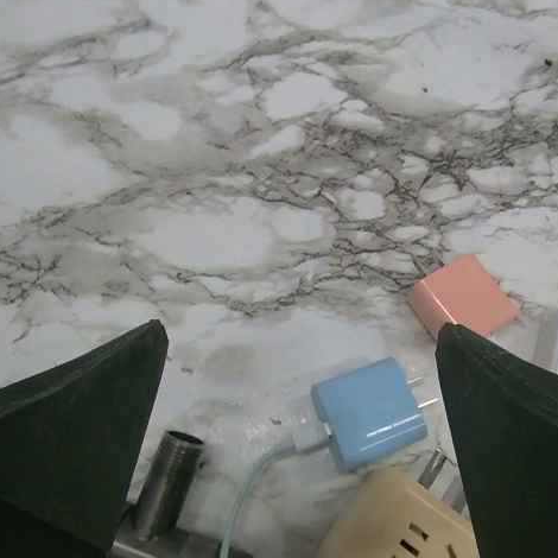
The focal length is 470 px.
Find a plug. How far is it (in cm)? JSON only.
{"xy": [460, 293], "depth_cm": 24.1}
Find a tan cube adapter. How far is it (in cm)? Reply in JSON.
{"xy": [394, 519], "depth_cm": 17.0}
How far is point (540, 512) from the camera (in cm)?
8.1
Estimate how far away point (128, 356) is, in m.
0.121
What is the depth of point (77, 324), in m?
0.251
